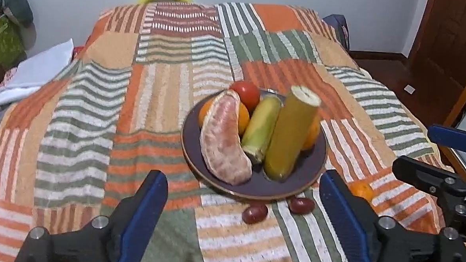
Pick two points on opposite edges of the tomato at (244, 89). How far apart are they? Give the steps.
Actual span ≈ 4.3 cm
Edge pixels: (238, 81), (257, 104)
Span in the image = √((257 − 238)² + (104 − 81)²) = 30 px
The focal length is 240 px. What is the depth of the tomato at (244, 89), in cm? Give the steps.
Depth = focal length × actual span / span in the image = 240 × 4.3 / 30 = 34.4 cm
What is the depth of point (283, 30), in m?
0.584
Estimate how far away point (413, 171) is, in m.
0.134
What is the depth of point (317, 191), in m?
0.273
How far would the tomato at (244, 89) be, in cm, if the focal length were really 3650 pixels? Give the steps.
Depth = focal length × actual span / span in the image = 3650 × 4.3 / 30 = 523.2 cm
